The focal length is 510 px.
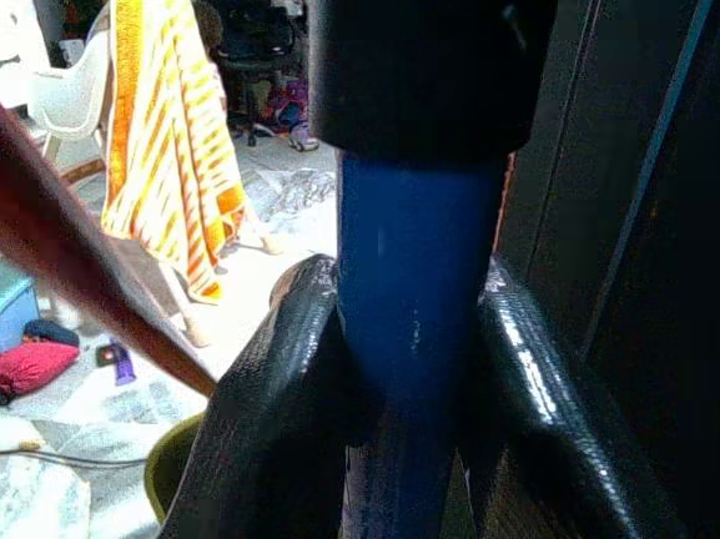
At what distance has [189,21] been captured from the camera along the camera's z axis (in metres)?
1.18

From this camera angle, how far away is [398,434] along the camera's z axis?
0.244 ft

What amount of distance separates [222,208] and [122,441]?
24.74 inches

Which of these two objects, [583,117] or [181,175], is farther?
[181,175]

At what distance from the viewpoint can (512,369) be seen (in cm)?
6.1

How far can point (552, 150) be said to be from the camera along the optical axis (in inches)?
18.07

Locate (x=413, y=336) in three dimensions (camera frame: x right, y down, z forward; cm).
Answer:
(0.7, 0.8, 6.4)

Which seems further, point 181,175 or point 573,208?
point 181,175

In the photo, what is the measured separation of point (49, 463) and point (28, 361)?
10.34 inches

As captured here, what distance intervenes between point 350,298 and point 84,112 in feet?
4.29

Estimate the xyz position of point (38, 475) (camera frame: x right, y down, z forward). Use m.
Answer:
(-0.601, 0.385, 0.954)

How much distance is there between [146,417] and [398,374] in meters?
1.15

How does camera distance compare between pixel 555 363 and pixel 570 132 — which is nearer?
pixel 555 363

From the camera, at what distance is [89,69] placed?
110.4 cm

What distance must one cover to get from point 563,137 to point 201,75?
3.458 ft

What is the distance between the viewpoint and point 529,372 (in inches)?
2.39

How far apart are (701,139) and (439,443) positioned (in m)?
0.48

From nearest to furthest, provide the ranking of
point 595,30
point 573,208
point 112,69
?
point 595,30 → point 573,208 → point 112,69

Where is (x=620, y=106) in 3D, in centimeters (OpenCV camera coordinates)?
(22.6, -14.1, 43.3)

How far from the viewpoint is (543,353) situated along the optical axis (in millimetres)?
62

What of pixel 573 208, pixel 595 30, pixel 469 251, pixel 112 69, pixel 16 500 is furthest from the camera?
pixel 112 69

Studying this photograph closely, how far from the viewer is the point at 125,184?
3.808ft

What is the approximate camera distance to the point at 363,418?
7.4 centimetres
